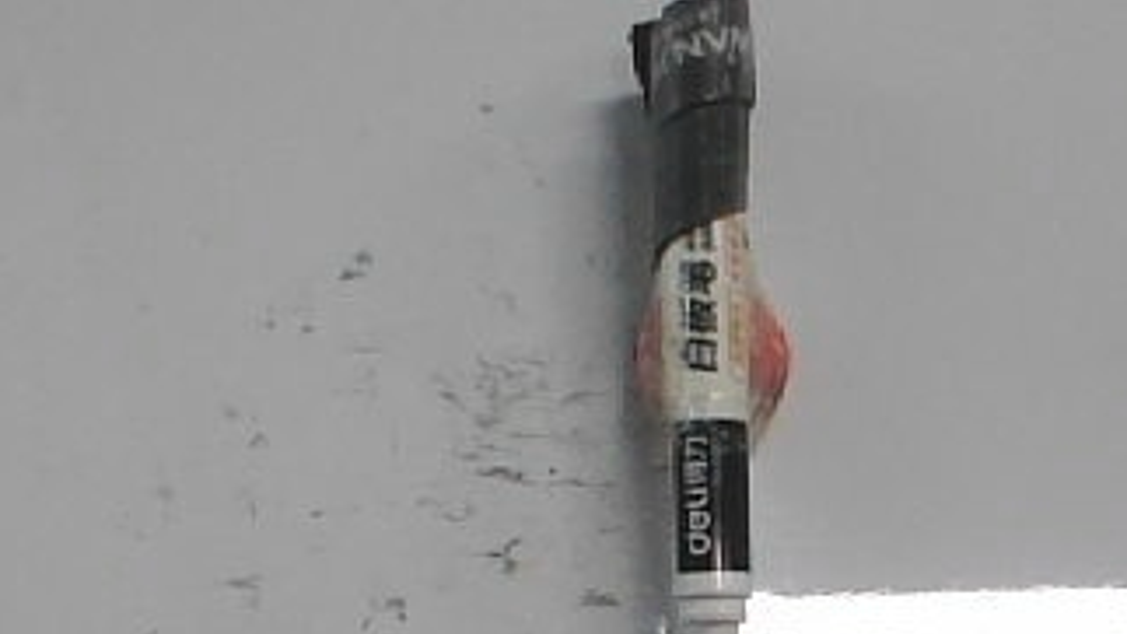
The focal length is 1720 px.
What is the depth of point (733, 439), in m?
0.313
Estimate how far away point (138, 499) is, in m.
0.336
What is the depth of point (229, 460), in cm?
33.7
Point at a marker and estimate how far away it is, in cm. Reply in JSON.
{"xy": [708, 352], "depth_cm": 31.3}
